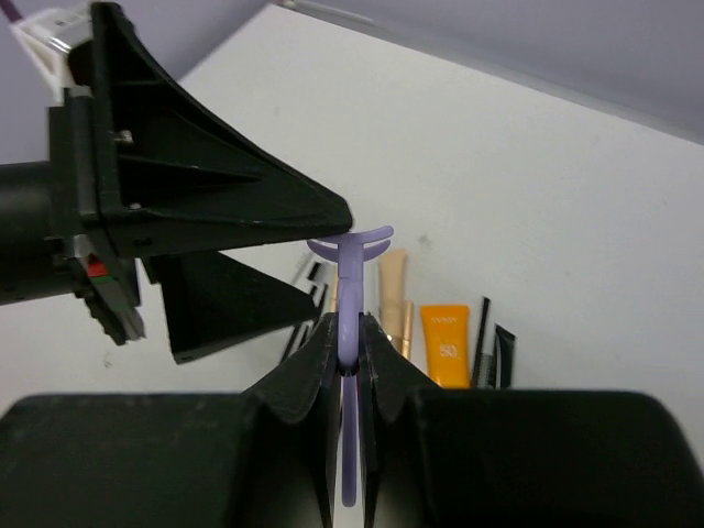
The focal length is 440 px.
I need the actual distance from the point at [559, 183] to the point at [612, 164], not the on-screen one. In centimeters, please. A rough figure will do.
6 cm
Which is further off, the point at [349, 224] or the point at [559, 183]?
the point at [559, 183]
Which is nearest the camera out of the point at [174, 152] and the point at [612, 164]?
the point at [174, 152]
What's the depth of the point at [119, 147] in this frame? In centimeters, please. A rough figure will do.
14 cm
